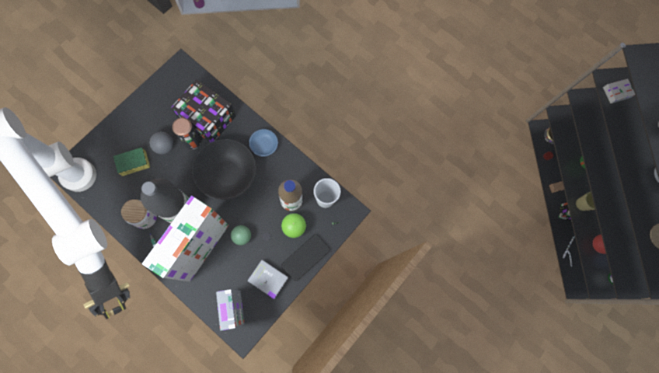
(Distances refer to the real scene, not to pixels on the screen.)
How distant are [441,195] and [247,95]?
42.04 inches

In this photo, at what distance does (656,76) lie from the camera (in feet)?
5.291

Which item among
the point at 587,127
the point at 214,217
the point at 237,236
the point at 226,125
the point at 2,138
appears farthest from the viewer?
the point at 587,127

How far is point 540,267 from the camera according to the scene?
85.00 inches

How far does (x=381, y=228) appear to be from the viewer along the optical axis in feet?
7.093

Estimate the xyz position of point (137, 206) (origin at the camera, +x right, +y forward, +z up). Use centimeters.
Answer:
(-52.9, 127.2, -5.5)

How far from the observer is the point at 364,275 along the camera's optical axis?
2107 mm

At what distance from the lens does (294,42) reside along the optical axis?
2367 millimetres

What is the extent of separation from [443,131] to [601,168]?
70.7cm

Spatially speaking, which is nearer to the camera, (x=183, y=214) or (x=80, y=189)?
(x=183, y=214)

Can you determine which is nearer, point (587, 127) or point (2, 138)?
point (2, 138)

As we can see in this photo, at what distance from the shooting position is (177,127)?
1.296 metres

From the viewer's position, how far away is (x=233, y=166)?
4.630 feet

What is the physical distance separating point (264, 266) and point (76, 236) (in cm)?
50.7

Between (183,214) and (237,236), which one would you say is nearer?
(183,214)

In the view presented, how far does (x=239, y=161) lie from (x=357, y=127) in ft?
3.222

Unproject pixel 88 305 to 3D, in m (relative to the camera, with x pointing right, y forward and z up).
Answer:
(-0.574, 1.096, -0.282)

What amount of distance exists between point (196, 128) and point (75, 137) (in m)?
1.147

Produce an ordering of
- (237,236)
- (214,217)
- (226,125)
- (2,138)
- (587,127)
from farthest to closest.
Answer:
(587,127), (226,125), (237,236), (214,217), (2,138)

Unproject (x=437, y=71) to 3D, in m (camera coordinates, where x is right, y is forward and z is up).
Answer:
(0.558, 2.372, 0.594)

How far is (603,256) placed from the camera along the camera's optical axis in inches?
78.64

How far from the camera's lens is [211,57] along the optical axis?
232.3 cm

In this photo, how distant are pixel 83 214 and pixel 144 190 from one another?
49.21 inches
